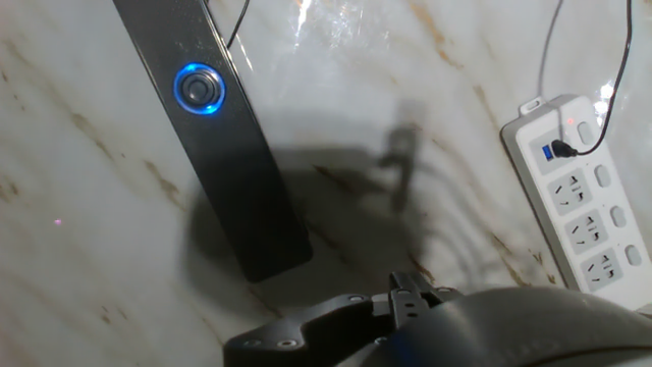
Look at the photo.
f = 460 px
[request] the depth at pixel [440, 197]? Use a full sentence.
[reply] The range from the camera to pixel [440, 197] is 0.429 m.
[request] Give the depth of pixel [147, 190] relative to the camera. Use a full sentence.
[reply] Measured from the camera, pixel [147, 190] is 0.410 m away.
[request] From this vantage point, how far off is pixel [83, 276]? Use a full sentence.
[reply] The depth of pixel [83, 276] is 0.425 m.
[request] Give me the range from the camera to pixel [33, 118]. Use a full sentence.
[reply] Pixel [33, 118] sits 0.390 m from the camera.
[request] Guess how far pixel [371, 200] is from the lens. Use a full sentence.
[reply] Pixel [371, 200] lies at roughly 0.426 m from the camera.
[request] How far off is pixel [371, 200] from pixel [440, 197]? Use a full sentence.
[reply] Between pixel [440, 197] and pixel [371, 200], the distance is 0.065 m.
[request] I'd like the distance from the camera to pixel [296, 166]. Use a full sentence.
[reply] Pixel [296, 166] has a depth from the camera of 0.414 m.
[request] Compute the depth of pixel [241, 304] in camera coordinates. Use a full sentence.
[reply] Pixel [241, 304] lies at roughly 0.441 m from the camera.
